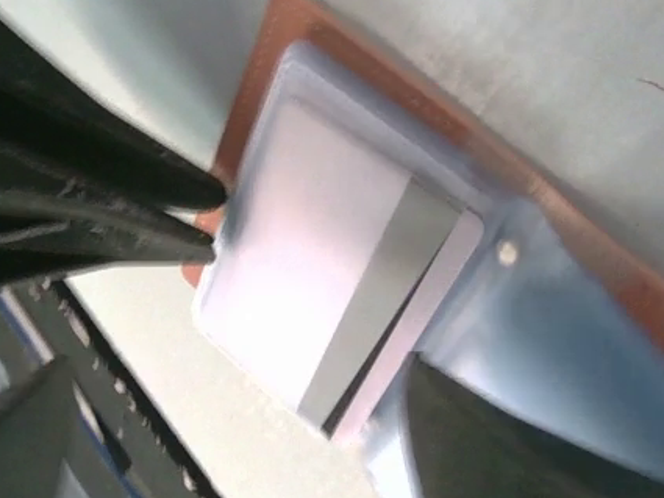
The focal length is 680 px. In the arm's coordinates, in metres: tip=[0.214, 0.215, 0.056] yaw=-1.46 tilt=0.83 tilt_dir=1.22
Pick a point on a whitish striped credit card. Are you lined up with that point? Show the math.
Whitish striped credit card: at (310, 266)
Going straight down, the gripper lands at: (332, 311)
Offset right in the picture ≈ -0.008 m
Offset up in the picture ≈ 0.010 m
Picture right, in the arm's axes = (cos(yaw), sin(yaw)) = (cos(-1.46), sin(-1.46)) = (0.111, -0.994)
Picture up, in the arm's axes = (-sin(yaw), cos(yaw)) = (0.994, 0.111)
Move = offset right × picture right + offset up × picture up = -0.008 × (0.111, -0.994) + 0.010 × (0.994, 0.111) = (0.009, 0.009) m
New position = tip + move = (0.214, 0.215) + (0.009, 0.009) = (0.223, 0.224) m
Distance to move = √(0.009² + 0.009²) = 0.013 m
Lined up (within 0.02 m)? 0.013 < 0.02, so yes
